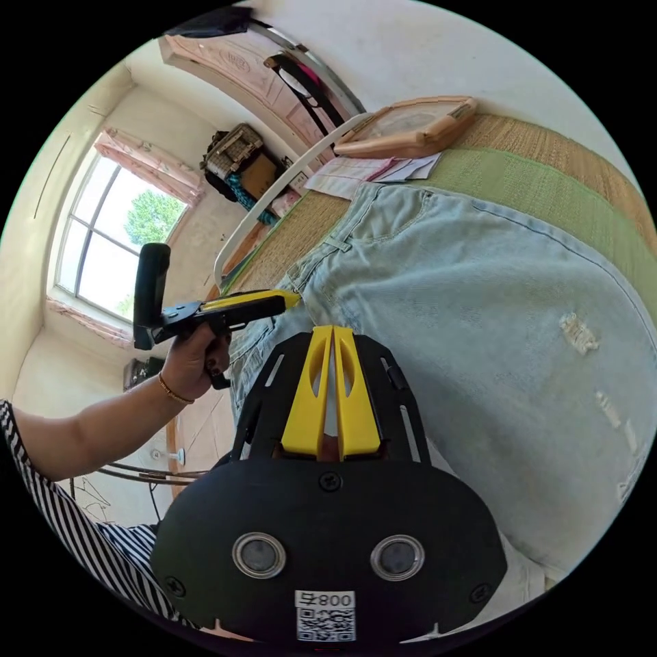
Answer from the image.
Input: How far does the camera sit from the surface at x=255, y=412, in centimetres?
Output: 6.9
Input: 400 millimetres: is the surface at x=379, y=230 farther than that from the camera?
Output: no
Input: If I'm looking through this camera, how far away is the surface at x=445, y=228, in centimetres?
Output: 18.2
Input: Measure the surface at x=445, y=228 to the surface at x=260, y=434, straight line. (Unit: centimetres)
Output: 25.6
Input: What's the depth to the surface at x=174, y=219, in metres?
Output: 1.600
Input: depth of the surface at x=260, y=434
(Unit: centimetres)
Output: 6.0
